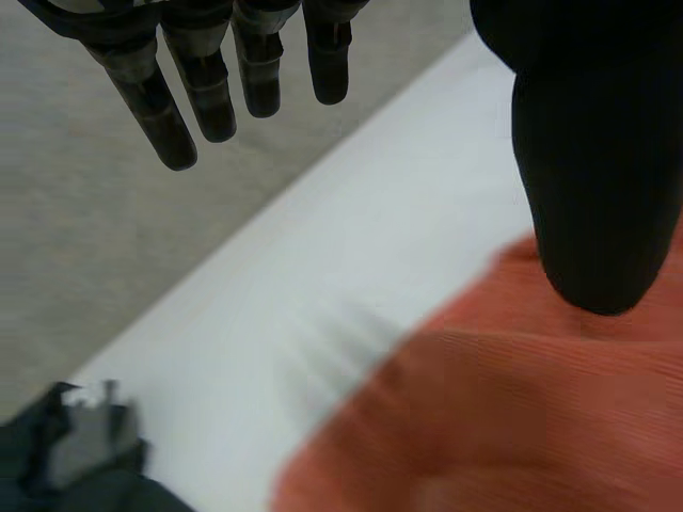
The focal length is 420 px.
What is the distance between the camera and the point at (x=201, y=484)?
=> Roughly 0.312 m.
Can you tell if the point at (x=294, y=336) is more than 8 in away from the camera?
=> Yes.
